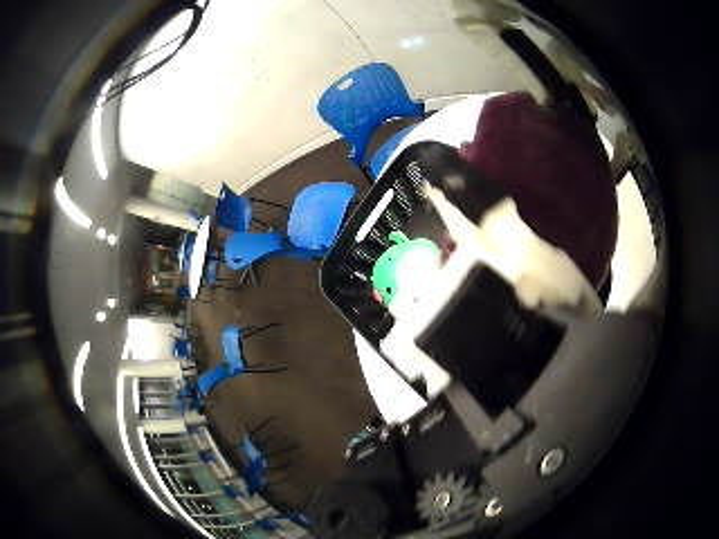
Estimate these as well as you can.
Check which of the spot at column 223, row 201 and the spot at column 246, row 299 is farther from the camera. Answer in a sentence. I'd go with the spot at column 246, row 299.
Check which of the spot at column 268, row 400 and the spot at column 428, row 153 is farther from the camera. Answer in a sentence. I'd go with the spot at column 268, row 400.
Check which of the spot at column 219, row 167 and the spot at column 221, row 306 is farther from the camera. Answer in a sentence. I'd go with the spot at column 221, row 306.
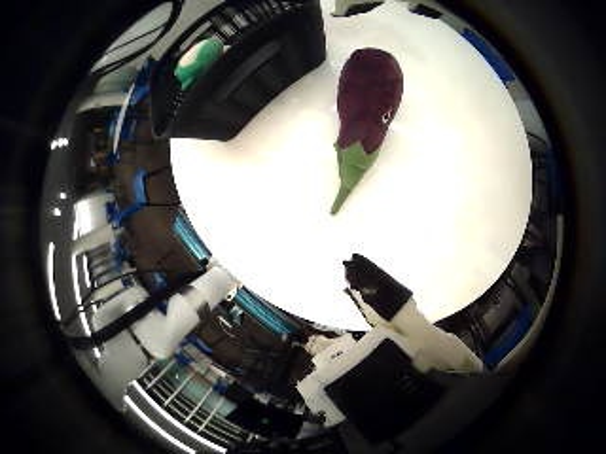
Check which of the spot at column 413, row 190 and the spot at column 334, row 301 is farther from the camera. Answer in a sentence. I'd go with the spot at column 334, row 301.
Check which of the spot at column 423, row 260 and the spot at column 355, row 106 is farther from the camera. Answer in a sentence. I'd go with the spot at column 423, row 260.
